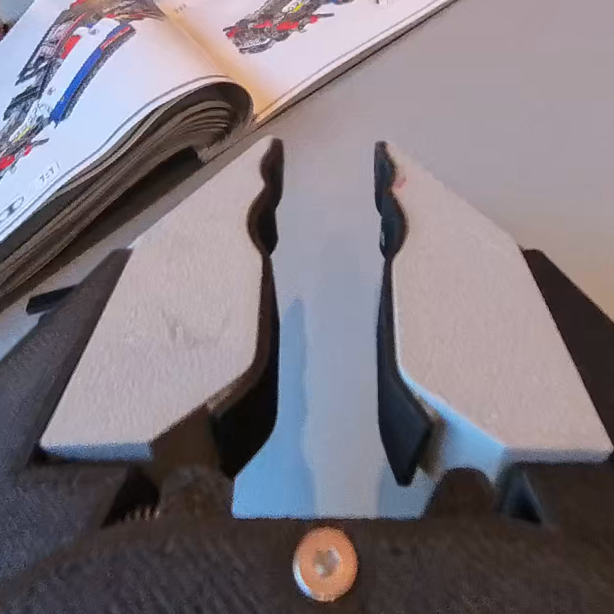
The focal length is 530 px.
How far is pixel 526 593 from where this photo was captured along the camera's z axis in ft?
0.176

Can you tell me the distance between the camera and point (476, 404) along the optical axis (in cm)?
7.2

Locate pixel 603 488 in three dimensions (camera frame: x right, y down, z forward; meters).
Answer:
(0.034, 0.019, 0.064)

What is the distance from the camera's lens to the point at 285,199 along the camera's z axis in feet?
0.778

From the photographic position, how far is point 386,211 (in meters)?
0.105

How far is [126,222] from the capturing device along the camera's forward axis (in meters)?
0.263

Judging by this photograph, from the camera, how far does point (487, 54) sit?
0.238m

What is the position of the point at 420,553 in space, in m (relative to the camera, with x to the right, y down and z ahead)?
(0.011, 0.022, 0.056)

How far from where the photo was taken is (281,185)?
0.425 feet

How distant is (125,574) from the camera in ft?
0.185

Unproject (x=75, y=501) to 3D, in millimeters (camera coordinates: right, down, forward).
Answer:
(-25, 20, 66)

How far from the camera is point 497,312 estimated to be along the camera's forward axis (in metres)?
0.082
